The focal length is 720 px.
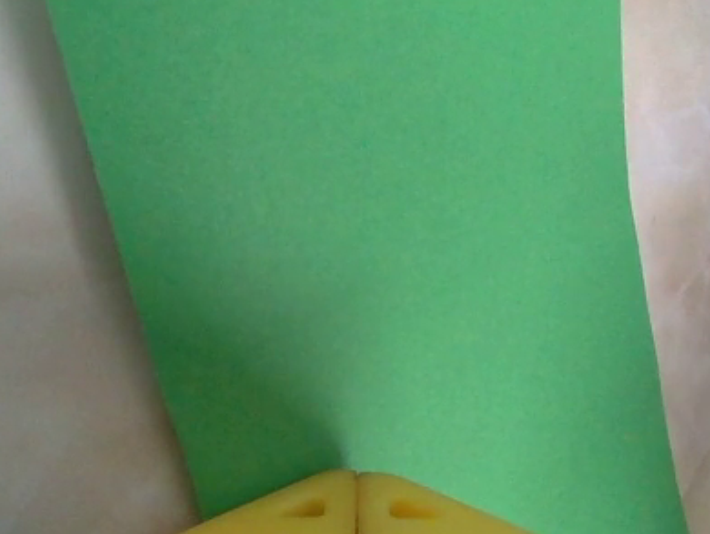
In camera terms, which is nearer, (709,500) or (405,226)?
(405,226)

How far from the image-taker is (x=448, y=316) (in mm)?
108

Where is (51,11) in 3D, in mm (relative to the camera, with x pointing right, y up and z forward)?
(-30, 25, 69)

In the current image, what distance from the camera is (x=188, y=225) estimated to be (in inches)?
3.19

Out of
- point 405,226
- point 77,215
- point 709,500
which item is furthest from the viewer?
point 709,500

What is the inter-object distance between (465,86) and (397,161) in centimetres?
1.8

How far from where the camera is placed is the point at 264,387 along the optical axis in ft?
0.290

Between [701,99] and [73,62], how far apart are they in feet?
0.433

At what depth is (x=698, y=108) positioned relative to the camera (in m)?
0.152

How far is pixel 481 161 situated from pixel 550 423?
0.156 ft

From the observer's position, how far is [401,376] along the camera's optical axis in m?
0.102

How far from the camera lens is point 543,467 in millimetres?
124

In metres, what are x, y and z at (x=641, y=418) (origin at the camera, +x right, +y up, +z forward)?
(0.057, -0.030, 0.143)

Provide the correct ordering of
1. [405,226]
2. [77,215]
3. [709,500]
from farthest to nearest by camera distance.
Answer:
[709,500], [405,226], [77,215]

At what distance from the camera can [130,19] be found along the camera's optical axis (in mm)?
75

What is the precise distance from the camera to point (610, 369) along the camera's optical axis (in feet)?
0.444

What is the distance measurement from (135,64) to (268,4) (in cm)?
1.9

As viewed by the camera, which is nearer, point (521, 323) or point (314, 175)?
point (314, 175)

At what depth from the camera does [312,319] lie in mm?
93

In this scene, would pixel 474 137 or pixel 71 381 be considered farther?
pixel 474 137

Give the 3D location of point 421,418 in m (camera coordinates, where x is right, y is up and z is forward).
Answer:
(0.010, -0.022, 0.105)

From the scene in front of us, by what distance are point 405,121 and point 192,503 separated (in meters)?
0.057

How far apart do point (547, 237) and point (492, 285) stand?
16 millimetres
